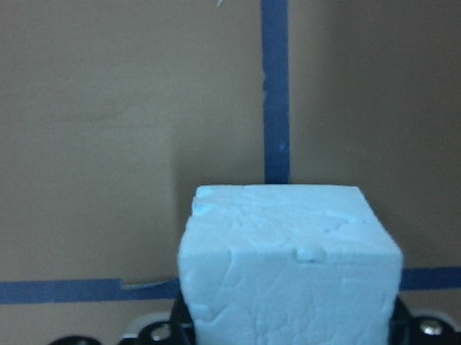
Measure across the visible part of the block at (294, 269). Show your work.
Physical size ≈ 5.9 cm
Edges: (179, 269), (401, 269)
Apparent size = 401 − 179 = 222 px
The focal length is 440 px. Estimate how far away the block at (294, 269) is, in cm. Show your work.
Distance = focal length × physical size ÷ apparent size = 440 × 5.9 ÷ 222 = 11.7 cm
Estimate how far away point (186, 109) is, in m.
0.167
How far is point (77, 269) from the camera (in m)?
0.177
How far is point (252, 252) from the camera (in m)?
0.116
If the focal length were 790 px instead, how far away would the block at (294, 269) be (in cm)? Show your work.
Distance = focal length × physical size ÷ apparent size = 790 × 5.9 ÷ 222 = 21.0 cm
